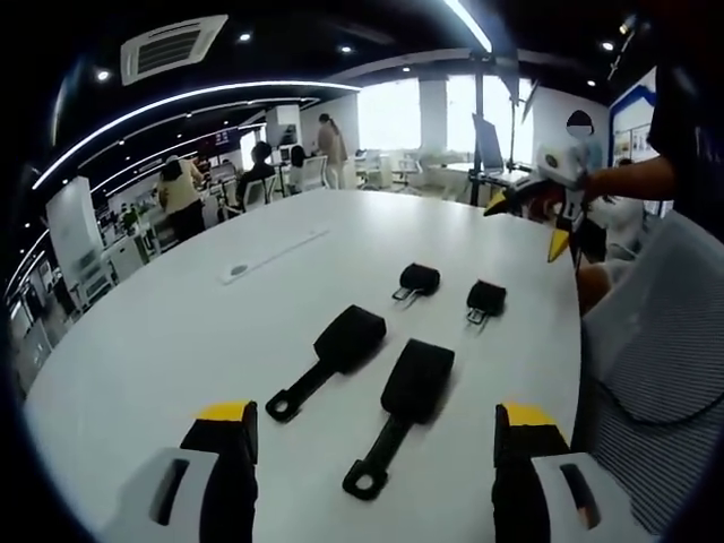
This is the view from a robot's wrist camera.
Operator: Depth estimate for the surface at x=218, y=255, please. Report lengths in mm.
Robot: Around 525 mm.
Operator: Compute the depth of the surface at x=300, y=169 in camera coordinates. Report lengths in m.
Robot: Around 2.325 m.
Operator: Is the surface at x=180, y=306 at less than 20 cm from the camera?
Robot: No.
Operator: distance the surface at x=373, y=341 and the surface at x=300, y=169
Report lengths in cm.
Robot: Around 262.3 cm.
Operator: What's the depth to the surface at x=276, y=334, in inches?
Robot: Around 11.2 in.
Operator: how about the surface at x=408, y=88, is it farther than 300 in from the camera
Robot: No.
